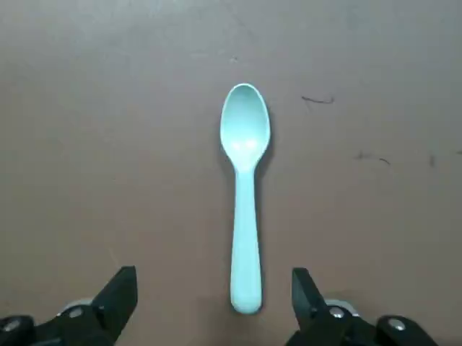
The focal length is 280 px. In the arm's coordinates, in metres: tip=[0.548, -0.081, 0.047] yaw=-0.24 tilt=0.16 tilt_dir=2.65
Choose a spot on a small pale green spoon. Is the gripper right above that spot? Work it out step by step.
Small pale green spoon: at (245, 195)
Where the gripper would land: (228, 247)
Offset right in the picture ≈ 0.012 m
Offset up in the picture ≈ 0.038 m
Picture right, in the arm's axes = (cos(yaw), sin(yaw)) = (cos(-0.24), sin(-0.24)) = (0.971, -0.238)
Picture up, in the arm's axes = (-sin(yaw), cos(yaw)) = (0.238, 0.971)
Move = offset right × picture right + offset up × picture up = 0.012 × (0.971, -0.238) + 0.038 × (0.238, 0.971) = (0.021, 0.034) m
New position = tip + move = (0.548, -0.081) + (0.021, 0.034) = (0.569, -0.047) m
Distance to move = √(0.021² + 0.034²) = 0.040 m
Lined up (within 0.02 m)? 0.040 ≥ 0.02, so no
